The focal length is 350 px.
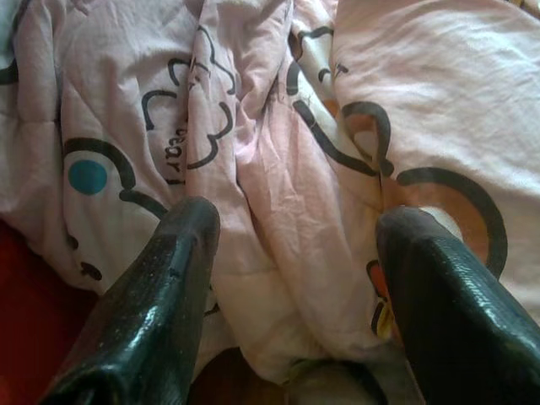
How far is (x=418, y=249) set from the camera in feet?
0.24

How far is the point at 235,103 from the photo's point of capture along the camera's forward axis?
0.28m

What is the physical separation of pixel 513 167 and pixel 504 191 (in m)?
0.02

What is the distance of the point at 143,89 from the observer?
260 millimetres

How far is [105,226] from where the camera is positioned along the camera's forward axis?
0.27 meters

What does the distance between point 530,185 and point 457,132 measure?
0.05 meters

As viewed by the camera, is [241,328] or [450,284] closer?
[450,284]

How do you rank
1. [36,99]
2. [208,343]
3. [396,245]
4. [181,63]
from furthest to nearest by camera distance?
[208,343], [181,63], [36,99], [396,245]

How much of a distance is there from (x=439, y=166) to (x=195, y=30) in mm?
225

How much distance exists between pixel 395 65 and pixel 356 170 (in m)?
0.09

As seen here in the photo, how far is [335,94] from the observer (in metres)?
0.29

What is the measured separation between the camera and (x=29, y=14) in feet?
0.79

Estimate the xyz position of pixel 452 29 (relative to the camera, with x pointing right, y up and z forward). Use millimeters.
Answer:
(140, 131, 257)

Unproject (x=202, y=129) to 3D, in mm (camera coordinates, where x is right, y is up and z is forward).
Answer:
(-52, 55, 262)

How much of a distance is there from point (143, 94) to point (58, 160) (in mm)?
82

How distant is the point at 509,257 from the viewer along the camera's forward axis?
0.21 m

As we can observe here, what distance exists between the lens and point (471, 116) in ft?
0.74

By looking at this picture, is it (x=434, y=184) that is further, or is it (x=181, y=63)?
(x=181, y=63)

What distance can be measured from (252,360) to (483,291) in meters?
0.30

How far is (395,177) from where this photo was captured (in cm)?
22.3

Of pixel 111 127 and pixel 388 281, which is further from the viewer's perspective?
pixel 111 127

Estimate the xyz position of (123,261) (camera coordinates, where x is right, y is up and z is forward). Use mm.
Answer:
(-124, -51, 290)

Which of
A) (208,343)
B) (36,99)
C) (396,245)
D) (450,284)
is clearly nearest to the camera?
(450,284)
